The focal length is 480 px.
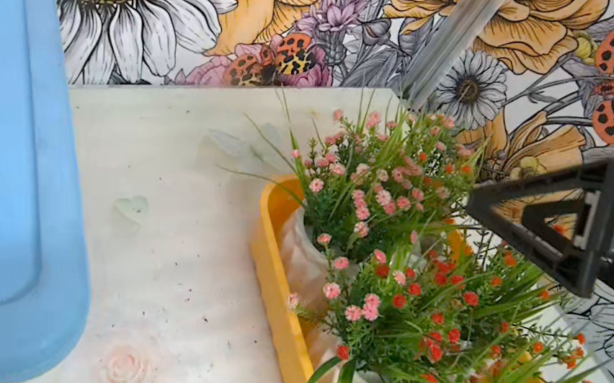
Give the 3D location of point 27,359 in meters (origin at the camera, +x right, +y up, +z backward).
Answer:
(-0.121, -0.068, -0.193)

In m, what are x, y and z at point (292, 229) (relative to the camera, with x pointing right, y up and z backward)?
(-0.017, -0.033, -0.462)

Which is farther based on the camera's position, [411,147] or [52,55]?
[411,147]

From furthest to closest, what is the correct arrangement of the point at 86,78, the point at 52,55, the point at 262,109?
the point at 262,109 > the point at 86,78 > the point at 52,55

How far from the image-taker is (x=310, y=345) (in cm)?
42.6

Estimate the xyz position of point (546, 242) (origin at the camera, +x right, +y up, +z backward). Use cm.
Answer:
(13.0, -2.7, -29.5)

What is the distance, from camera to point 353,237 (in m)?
0.390

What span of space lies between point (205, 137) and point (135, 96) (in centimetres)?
10.1

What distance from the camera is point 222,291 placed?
46.8 centimetres

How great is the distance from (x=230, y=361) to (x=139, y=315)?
91 mm

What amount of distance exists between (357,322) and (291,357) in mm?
89

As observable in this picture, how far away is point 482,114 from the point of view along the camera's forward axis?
85.5cm

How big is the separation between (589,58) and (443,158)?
0.375 meters

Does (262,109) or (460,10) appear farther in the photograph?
(460,10)

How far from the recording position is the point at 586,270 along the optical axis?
26.4 cm

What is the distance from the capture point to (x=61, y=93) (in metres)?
0.284

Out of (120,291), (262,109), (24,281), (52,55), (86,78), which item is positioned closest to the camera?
(24,281)

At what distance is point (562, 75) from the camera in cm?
75.9

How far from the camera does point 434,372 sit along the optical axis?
336mm

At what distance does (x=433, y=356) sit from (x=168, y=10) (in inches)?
18.12

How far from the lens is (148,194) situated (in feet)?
1.642

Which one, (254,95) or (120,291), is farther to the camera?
(254,95)

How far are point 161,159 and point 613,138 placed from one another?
598 millimetres
